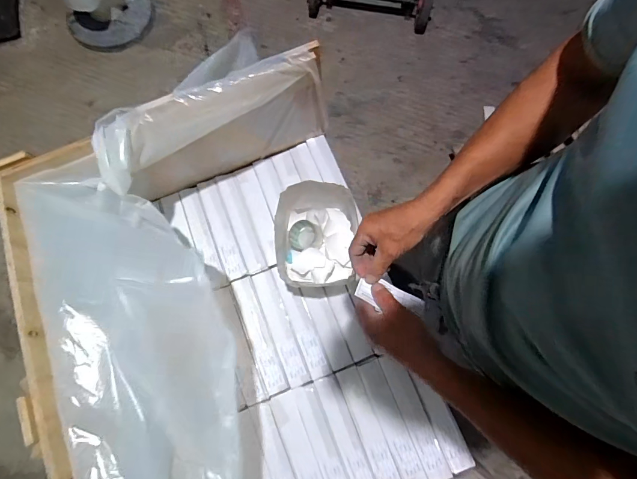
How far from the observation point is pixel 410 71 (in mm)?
1699

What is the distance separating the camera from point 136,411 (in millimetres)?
652

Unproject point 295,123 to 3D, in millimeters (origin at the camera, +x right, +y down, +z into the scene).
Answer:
(-64, -322, 938)

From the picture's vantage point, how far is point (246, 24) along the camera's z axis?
5.926 feet

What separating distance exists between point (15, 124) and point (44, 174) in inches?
54.02

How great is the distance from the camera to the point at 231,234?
3.180 feet

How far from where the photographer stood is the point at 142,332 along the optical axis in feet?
2.413

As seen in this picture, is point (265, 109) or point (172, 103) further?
point (265, 109)

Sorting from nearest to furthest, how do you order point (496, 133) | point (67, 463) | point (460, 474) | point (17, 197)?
point (496, 133)
point (67, 463)
point (17, 197)
point (460, 474)

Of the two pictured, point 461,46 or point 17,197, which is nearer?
point 17,197

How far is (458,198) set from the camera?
1.373 feet

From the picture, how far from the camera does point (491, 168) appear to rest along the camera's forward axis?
0.406m

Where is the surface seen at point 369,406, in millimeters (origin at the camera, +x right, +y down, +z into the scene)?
(131, 427, 866)

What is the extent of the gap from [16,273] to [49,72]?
5.329ft

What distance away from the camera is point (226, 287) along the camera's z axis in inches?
37.40

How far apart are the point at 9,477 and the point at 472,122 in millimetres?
2405

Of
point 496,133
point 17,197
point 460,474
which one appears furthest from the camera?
point 460,474

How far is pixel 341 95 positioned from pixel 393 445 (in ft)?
4.734

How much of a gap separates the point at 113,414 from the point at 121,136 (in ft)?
1.796

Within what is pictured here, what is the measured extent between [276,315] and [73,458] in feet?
1.608

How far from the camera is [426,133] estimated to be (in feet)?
5.261

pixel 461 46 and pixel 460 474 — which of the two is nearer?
pixel 460 474

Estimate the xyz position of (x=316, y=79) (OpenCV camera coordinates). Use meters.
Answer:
(-0.004, -0.375, 0.795)
